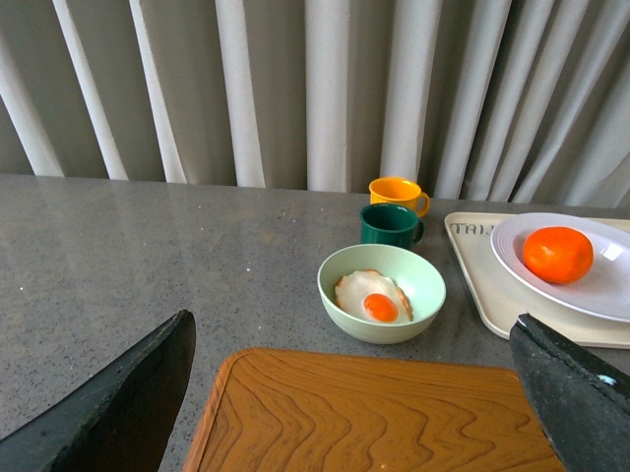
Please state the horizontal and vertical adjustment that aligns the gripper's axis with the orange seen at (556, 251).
right: 274 mm, then down: 167 mm

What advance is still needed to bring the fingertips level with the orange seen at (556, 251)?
about 310 mm

